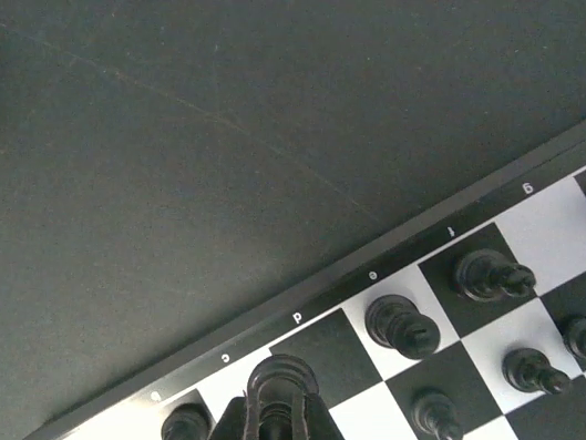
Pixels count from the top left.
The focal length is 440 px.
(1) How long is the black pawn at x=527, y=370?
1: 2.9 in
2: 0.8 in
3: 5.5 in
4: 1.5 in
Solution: 2
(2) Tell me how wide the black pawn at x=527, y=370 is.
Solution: 0.5 in
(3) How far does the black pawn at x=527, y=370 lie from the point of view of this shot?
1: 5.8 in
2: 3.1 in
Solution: 1
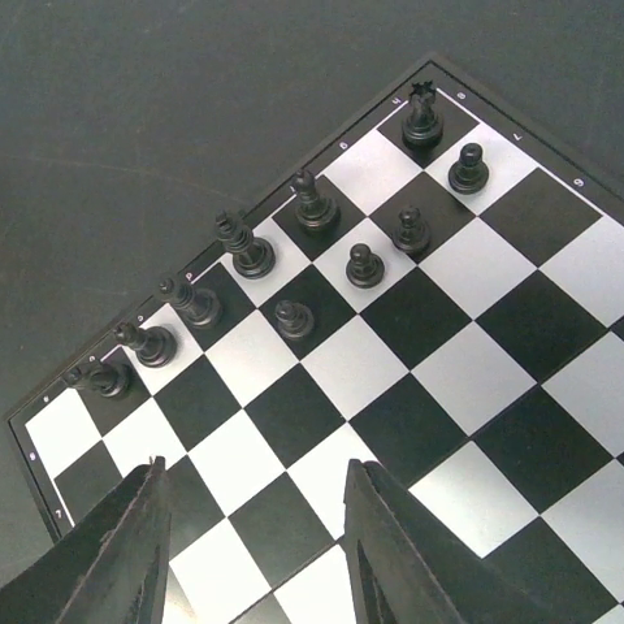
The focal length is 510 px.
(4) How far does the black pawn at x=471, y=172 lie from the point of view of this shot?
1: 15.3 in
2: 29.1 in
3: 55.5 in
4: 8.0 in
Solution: 4
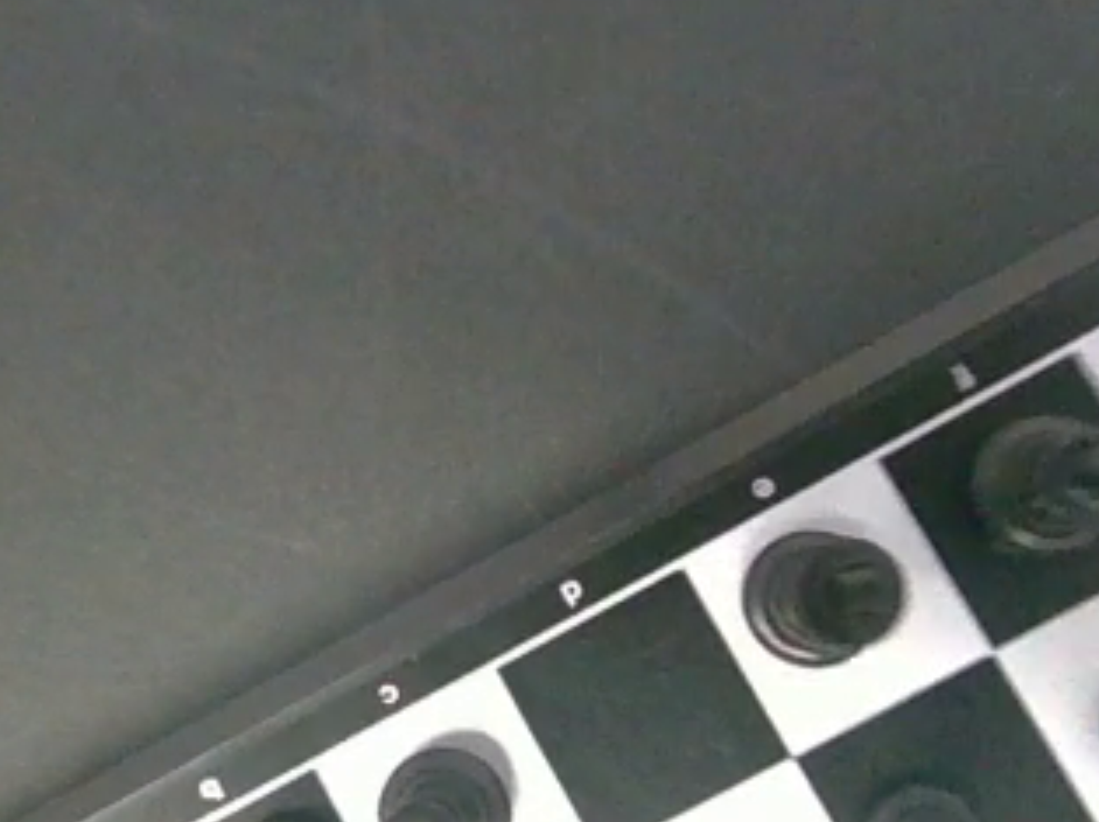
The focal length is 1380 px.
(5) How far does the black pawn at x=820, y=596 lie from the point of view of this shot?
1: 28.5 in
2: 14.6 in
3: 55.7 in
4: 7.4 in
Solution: 4
